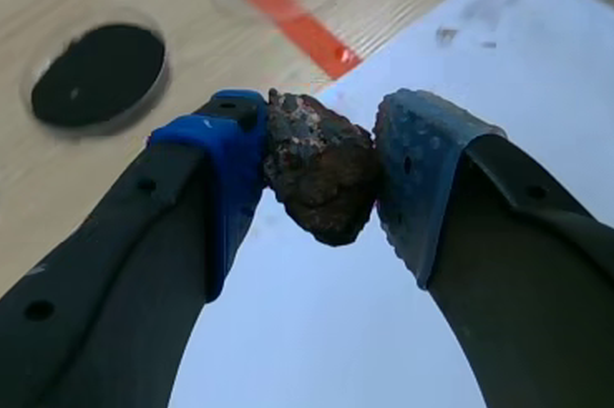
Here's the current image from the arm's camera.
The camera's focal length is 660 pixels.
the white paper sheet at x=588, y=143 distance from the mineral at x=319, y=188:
220 mm.
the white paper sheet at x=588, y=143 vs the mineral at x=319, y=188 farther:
The white paper sheet.
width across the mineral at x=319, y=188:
24 mm.
